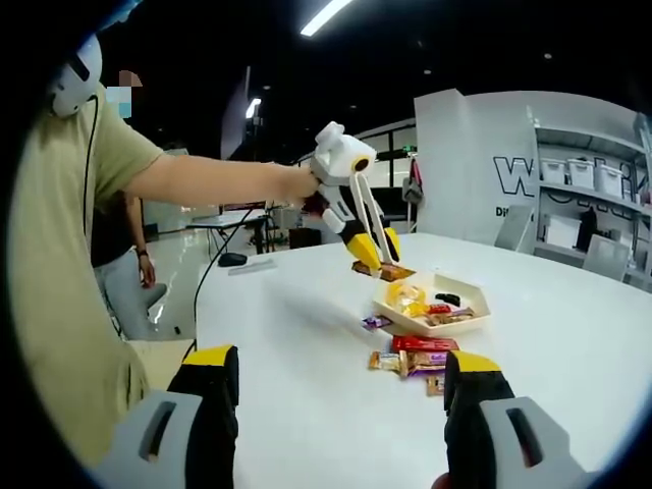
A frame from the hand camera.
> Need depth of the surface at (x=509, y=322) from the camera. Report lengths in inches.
11 in.
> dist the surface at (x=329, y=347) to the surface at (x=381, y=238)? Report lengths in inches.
6 in.
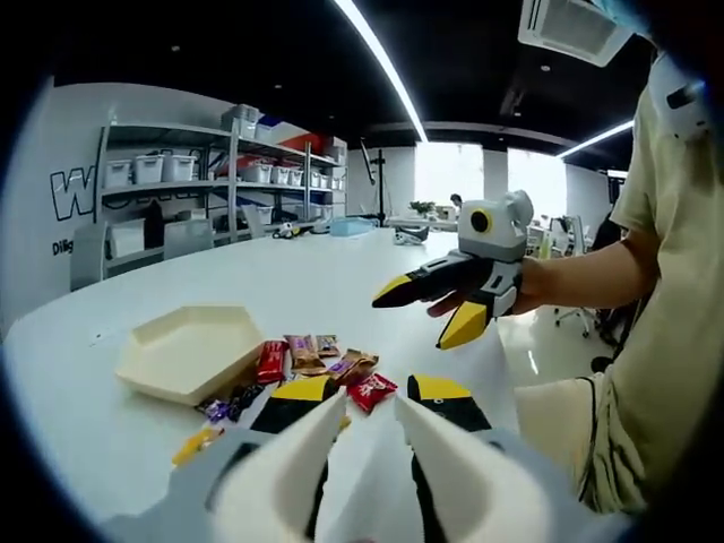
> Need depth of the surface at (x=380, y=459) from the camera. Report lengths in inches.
5 in.
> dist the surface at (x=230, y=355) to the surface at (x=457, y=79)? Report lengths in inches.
150 in.
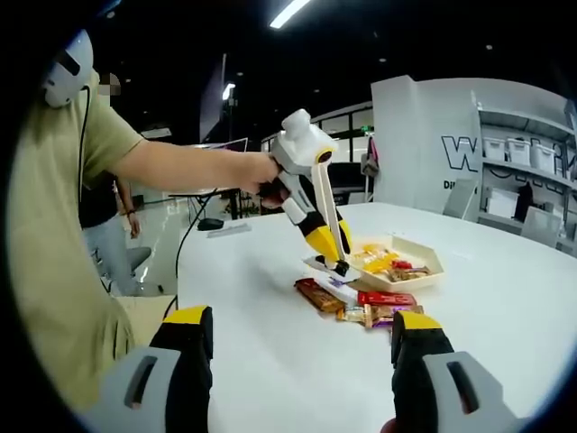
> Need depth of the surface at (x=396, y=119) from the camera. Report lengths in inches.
87 in.
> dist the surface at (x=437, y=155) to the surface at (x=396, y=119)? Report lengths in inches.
32 in.
